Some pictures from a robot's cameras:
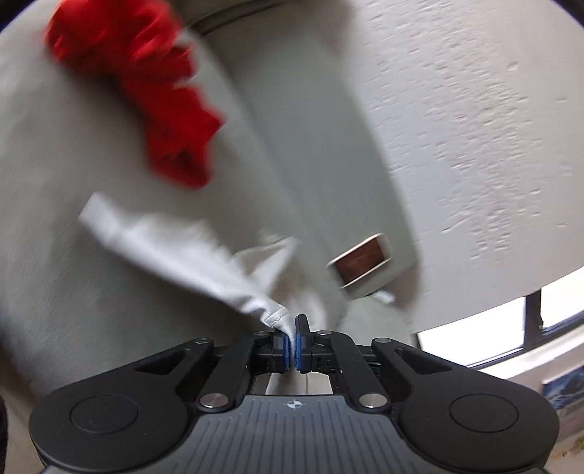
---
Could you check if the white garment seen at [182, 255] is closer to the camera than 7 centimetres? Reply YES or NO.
NO
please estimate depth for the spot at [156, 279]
The scene depth at the spot at [156, 279] is 21.5 centimetres.
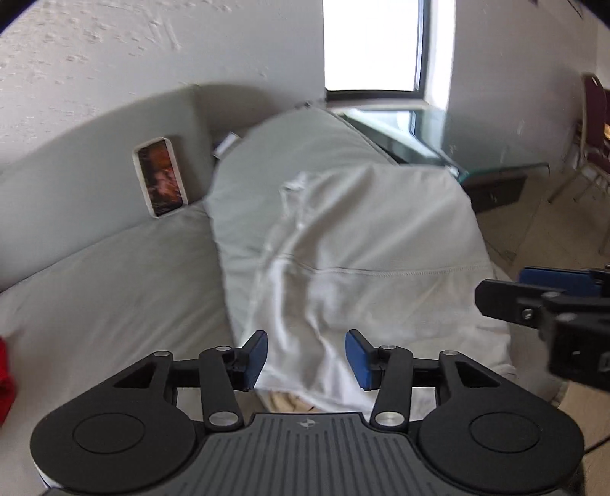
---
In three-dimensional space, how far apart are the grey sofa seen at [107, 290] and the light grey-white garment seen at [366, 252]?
distance from the grey sofa seen at [107, 290] to the light grey-white garment seen at [366, 252] is roughly 38.1 centimetres
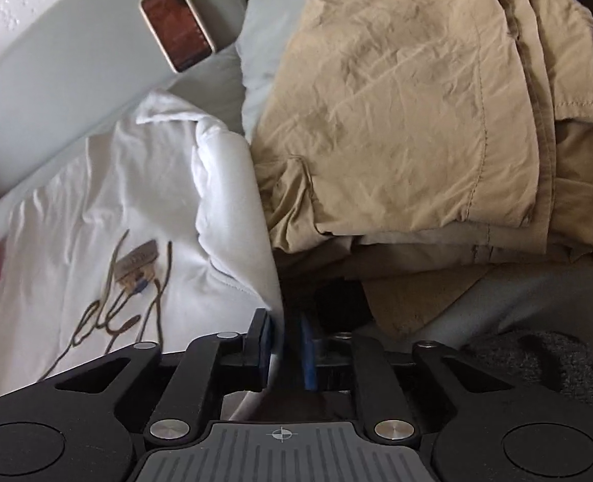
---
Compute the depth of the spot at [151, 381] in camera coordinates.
Measured from the camera, the spot at [151, 381] is 7.8 centimetres away.
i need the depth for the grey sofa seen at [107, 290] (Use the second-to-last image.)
In camera coordinates, the grey sofa seen at [107, 290] has a depth of 35.6 centimetres.
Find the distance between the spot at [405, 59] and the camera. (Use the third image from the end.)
The camera is separated from the spot at [405, 59] by 56.4 centimetres.
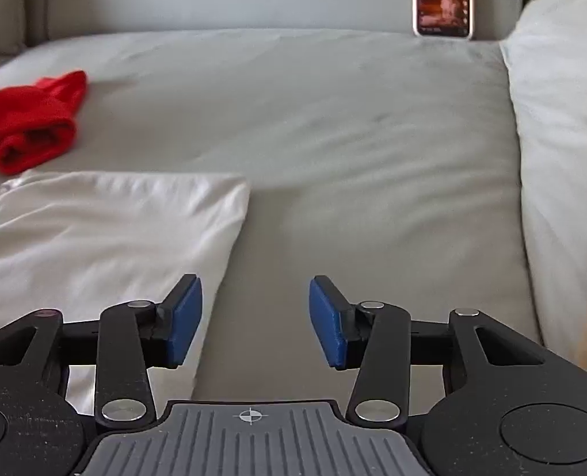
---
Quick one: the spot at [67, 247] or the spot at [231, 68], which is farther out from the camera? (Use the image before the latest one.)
Of the spot at [231, 68] and the spot at [67, 247], the camera is farther from the spot at [231, 68].
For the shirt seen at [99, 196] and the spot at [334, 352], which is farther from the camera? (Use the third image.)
Seen from the camera, of the shirt seen at [99, 196] and the spot at [334, 352] the further one is the shirt seen at [99, 196].
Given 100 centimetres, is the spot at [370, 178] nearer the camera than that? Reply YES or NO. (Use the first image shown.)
YES
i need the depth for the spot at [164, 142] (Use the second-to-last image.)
Along the camera's viewing axis, the spot at [164, 142] is 38.9 centimetres out.
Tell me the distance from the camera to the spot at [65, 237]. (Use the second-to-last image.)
The spot at [65, 237] sits 36.3 centimetres from the camera.
